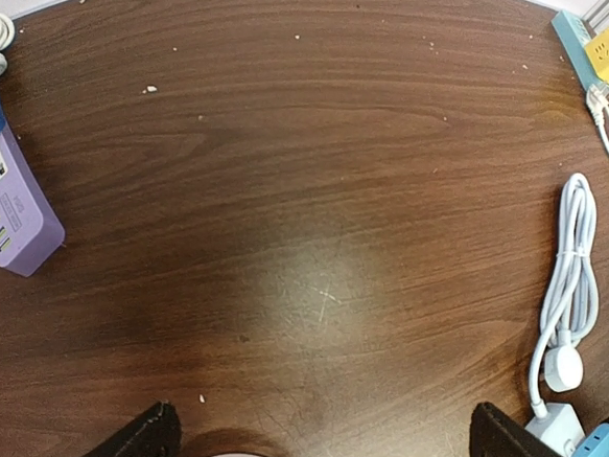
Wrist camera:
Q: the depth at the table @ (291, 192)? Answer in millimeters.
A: Roughly 247 millimeters
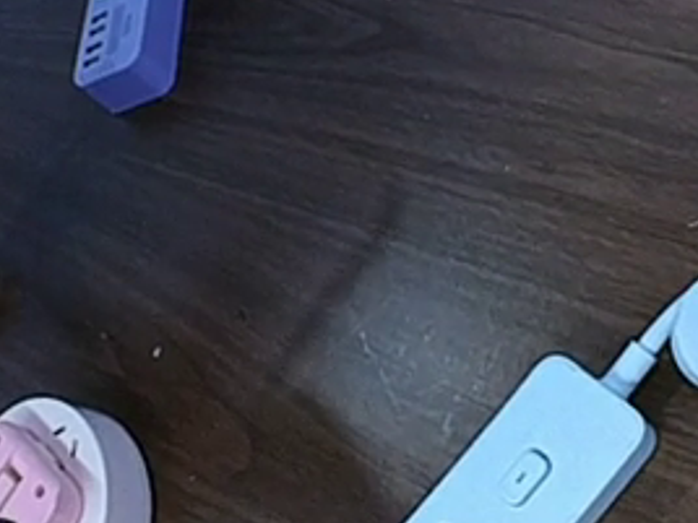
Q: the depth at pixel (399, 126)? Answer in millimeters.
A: Roughly 379 millimeters
